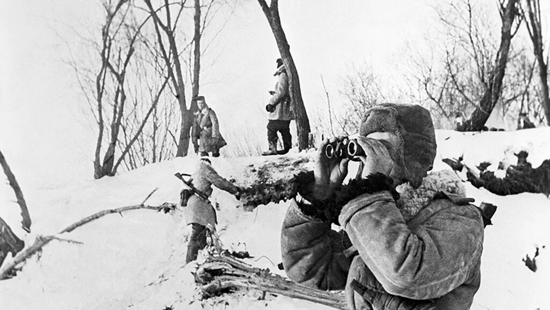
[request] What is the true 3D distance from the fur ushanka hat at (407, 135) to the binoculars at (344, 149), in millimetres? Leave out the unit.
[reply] 256
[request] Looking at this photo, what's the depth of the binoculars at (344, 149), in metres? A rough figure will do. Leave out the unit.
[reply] 2.97
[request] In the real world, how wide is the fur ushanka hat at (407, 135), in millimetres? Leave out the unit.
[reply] 223
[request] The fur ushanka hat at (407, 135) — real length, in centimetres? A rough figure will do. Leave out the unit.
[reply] 33
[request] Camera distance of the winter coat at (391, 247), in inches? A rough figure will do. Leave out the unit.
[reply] 103
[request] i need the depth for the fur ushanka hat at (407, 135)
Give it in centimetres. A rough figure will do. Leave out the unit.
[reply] 293
